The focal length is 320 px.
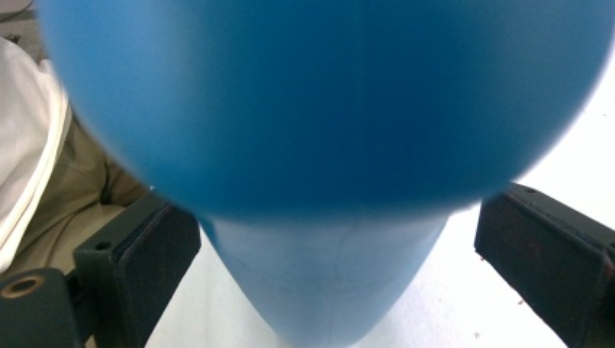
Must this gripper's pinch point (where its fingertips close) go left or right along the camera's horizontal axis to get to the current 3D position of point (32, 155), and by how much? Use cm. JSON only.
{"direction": "left", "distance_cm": 26.6}

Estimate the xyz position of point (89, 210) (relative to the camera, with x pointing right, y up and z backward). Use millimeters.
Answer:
(-221, -38, -317)

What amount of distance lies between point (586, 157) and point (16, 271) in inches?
16.76

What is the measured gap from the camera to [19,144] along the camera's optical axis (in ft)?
0.941

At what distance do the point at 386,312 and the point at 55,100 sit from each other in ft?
1.226

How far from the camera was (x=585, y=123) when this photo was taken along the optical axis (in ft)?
0.709

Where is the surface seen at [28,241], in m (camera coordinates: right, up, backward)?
(-0.238, -0.058, -0.267)

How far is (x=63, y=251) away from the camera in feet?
0.891

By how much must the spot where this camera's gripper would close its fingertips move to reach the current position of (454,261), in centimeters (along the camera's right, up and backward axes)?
(7.0, -4.1, -5.6)

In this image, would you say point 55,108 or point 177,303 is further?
point 55,108

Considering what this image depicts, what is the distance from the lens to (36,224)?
27.6 centimetres

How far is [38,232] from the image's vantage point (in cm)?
27.5

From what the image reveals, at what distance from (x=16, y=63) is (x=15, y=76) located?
27 millimetres

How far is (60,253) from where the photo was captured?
0.888 ft

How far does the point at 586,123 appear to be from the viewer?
0.709ft

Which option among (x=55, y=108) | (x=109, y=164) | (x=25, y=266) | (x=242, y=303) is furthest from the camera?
(x=109, y=164)

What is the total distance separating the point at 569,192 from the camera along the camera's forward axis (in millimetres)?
189

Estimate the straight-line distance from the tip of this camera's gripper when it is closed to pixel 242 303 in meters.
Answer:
0.087

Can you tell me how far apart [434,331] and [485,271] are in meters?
0.043

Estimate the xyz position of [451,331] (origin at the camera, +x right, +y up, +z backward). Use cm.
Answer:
(6.9, -7.6, -15.1)

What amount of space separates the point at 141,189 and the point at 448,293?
378mm

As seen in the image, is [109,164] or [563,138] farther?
[109,164]

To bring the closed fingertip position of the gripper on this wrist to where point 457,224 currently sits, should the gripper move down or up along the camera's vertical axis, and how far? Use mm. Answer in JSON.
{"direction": "down", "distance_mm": 22}

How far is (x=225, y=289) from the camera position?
16.3cm

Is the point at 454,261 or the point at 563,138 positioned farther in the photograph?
the point at 563,138

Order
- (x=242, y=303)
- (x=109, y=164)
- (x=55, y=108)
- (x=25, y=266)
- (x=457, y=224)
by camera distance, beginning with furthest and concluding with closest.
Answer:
1. (x=109, y=164)
2. (x=55, y=108)
3. (x=25, y=266)
4. (x=457, y=224)
5. (x=242, y=303)

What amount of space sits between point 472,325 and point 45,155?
0.367 meters
